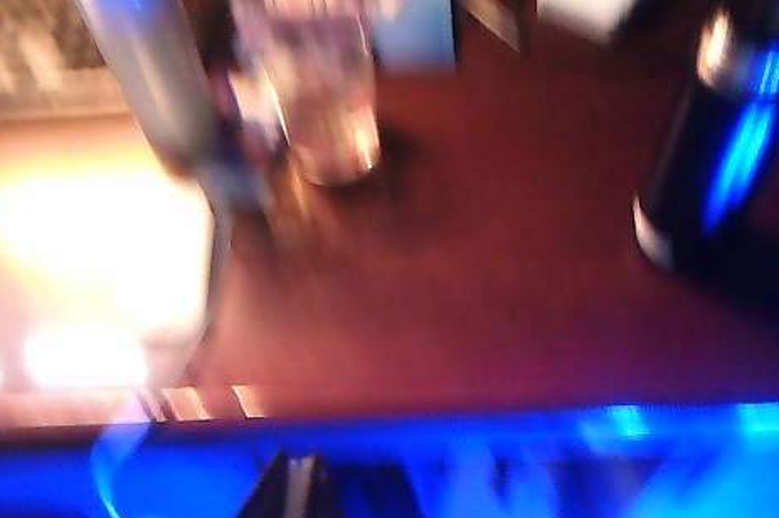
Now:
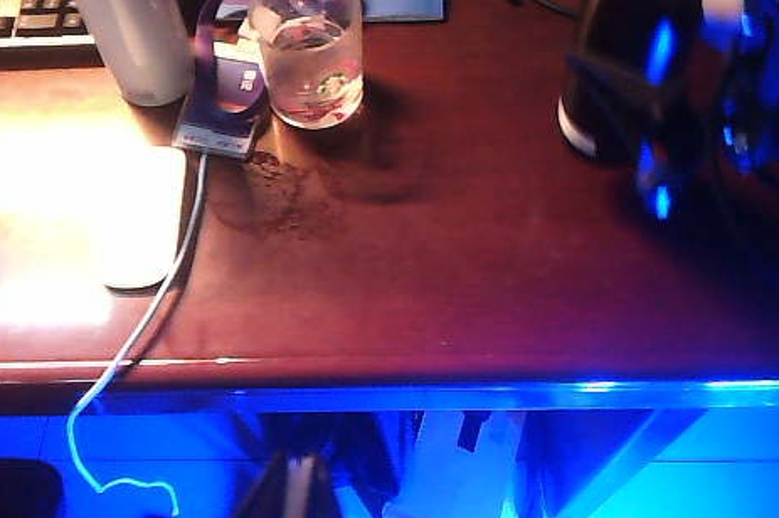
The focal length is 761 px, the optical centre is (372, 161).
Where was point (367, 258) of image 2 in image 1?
[388, 303]
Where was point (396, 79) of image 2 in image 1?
[409, 126]
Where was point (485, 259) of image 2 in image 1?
[503, 302]
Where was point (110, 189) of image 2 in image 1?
[140, 241]
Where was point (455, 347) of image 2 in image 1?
[476, 390]
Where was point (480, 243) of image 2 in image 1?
[498, 285]
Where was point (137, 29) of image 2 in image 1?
[163, 90]
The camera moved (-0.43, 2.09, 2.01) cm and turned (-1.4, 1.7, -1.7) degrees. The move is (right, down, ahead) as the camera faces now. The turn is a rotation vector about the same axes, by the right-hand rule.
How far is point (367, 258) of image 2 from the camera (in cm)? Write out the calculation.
Same point in image 1: (388, 303)
Lens distortion: small
With the camera's turn undone = (388, 303) rotated by (1.4, -1.7, 1.7) degrees = (361, 284)
Disparity in y = 284 - 258 = 26 px
Pixels from centre = 284 - 161 = 123 px
Depth = (focal length * move down - pixels from centre * move ahead) / disparity = (761 * 2.09 - 123 * 2.01) / 26 = (1590.49 - 247.23) / 26 = 1343.26 / 26 = 51.7 cm
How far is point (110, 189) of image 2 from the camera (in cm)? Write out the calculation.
Same point in image 1: (140, 241)
Lens distortion: small
With the camera's turn undone = (140, 241) rotated by (1.4, -1.7, 1.7) degrees = (114, 216)
Disparity in y = 216 - 189 = 27 px
Pixels from centre = 216 - 161 = 55 px
Depth = (focal length * move down - pixels from centre * move ahead) / disparity = (761 * 2.09 - 55 * 2.01) / 27 = (1590.49 - 110.55) / 27 = 1479.94 / 27 = 54.8 cm
